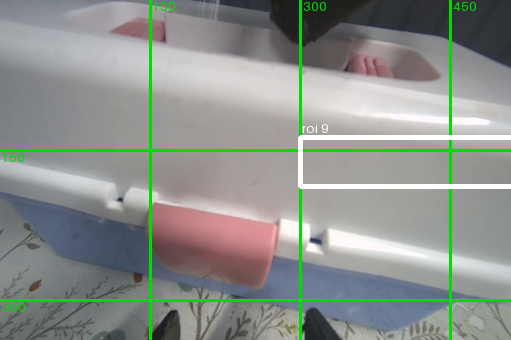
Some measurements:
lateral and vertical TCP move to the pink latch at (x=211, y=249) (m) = left 0.010 / up 0.036
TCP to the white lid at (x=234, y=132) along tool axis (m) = 0.007
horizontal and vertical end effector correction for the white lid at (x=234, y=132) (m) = left 0.002 / up 0.073
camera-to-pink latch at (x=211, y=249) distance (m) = 0.079
